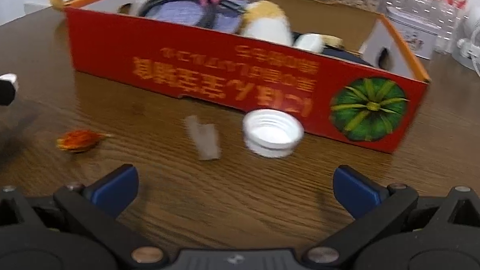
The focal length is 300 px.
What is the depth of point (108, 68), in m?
0.265
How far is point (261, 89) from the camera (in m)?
0.227
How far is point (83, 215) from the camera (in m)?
0.068
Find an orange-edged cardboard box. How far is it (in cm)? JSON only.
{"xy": [344, 101], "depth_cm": 21.1}
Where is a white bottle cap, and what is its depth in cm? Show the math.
Position in the image: (272, 133)
Edges: (243, 133), (303, 133)
Span in the image = 303 - 243 = 60 px
Real span ~ 4.3 cm
Distance from the camera = focal length * real span / span in the image = 300 * 4.3 / 60 = 21.5 cm
